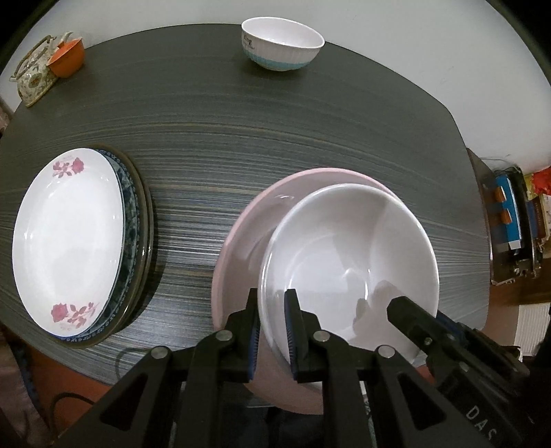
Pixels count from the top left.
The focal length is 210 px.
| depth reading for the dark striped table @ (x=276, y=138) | 197 millimetres. |
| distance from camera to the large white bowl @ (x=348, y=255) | 134 millimetres. |
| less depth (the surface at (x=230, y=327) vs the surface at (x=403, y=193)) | The surface at (x=230, y=327). |
